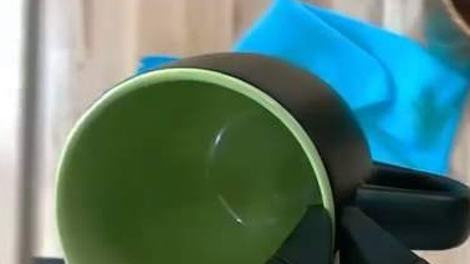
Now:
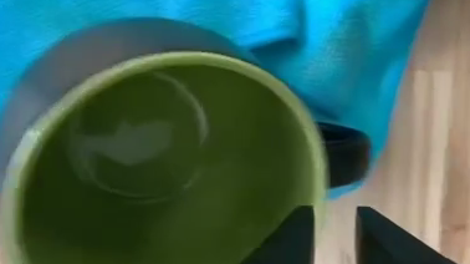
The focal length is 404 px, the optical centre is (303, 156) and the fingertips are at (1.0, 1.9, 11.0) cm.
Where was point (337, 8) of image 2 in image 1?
[415, 86]
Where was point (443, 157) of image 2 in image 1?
out of view
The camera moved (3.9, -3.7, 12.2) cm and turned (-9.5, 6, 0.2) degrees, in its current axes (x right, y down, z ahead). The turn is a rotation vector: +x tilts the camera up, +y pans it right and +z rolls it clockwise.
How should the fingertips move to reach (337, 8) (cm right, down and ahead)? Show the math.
In image 1: (415, 86)
Lens distortion: small
With the camera's turn undone = (415, 86) rotated by (9.5, -6, -0.2) degrees = (374, 16)
Shift in x = 374 − 337 = 37 px
Pixels from centre = 374 − 303 = 71 px
Depth = (focal length × move right − pixels from centre × move ahead) / shift = (404 × 3.9 − 71 × 12.2) / 37 = (1575.6 − 866.2) / 37 = 709.4 / 37 = 19.2 cm
Right of the camera = (x − centre x) × depth / focal length = (337 − 303) × 19.2 / 404 = 1.6 cm
Down from the camera = (y − centre y) × depth / focal length = (8 − 156) × 19.2 / 404 = -7.0 cm
From the fingertips = (right, down, depth) − fingertips = (1.6, -7.0, 19.2) − (1.0, 1.9, 11.0) = (0.6, -8.9, 8.2) cm
Would the fingertips close on that exact spot? no
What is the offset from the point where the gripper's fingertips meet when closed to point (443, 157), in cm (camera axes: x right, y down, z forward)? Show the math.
In image 1: out of view, so can't triangulate
Estimated depth ≈ 21.1 cm
Right of the camera = (x − centre x) × depth / focal length = (443 − 303) × 21.1 / 404 = 7.3 cm
Down from the camera = (y − centre y) × depth / focal length = (157 − 156) × 21.1 / 404 = 0.1 cm
From the fingertips = (right, down, depth) − fingertips = (7.3, 0.1, 21.1) − (1.0, 1.9, 11.0) = (6.3, -1.8, 10.1) cm
Would the fingertips close on that exact spot? no
